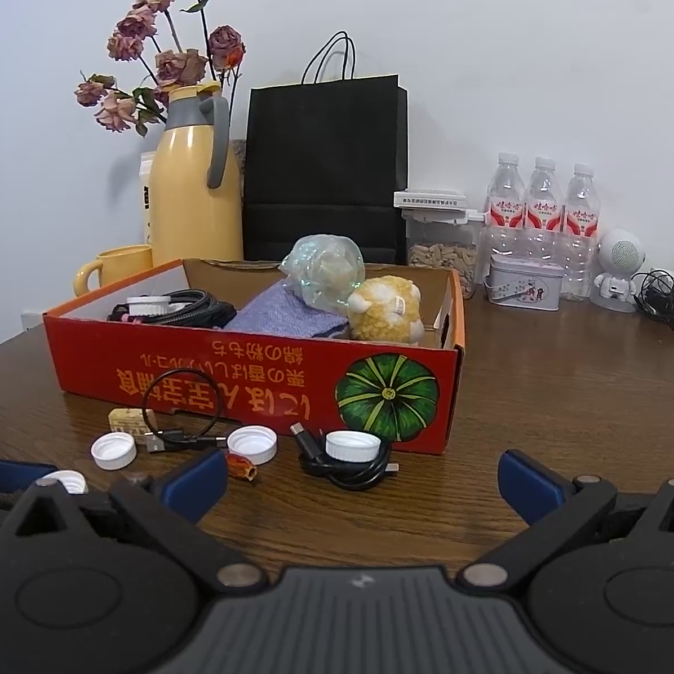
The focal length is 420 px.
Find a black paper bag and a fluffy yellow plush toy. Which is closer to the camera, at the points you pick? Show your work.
Black paper bag: at (327, 148), depth ~ 57.7 cm
Fluffy yellow plush toy: at (384, 309), depth ~ 29.6 cm
Comparison: 29.6 < 57.7
Closer: fluffy yellow plush toy
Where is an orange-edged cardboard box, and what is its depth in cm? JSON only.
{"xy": [396, 393], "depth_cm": 23.6}
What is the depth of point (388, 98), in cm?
51.6
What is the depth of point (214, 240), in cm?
53.8
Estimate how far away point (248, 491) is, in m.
0.216
